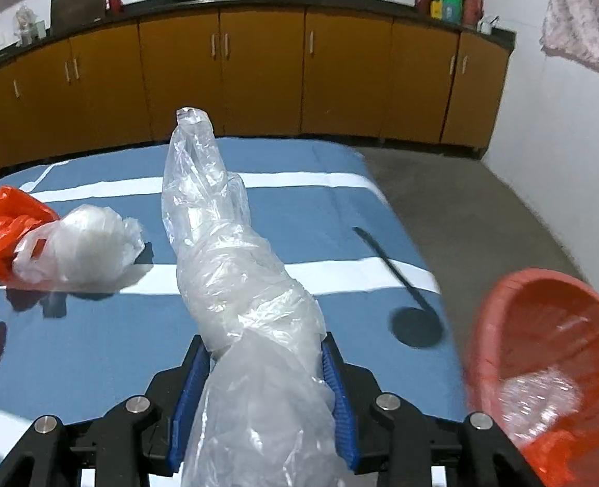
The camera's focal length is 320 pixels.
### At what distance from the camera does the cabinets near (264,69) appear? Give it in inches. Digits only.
52.2

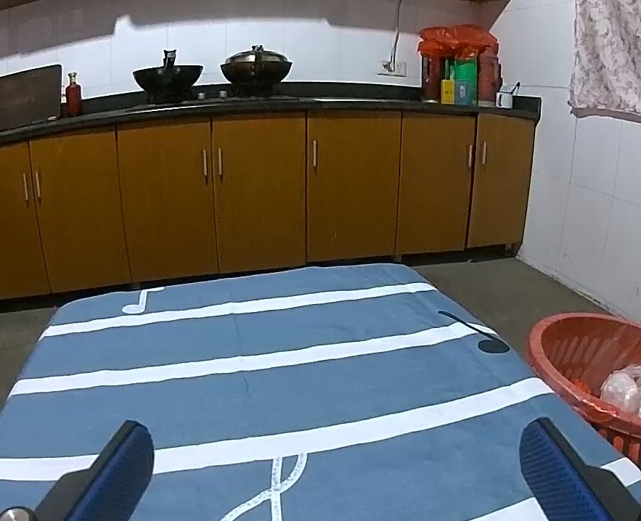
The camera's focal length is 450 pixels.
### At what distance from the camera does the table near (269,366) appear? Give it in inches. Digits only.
17.4

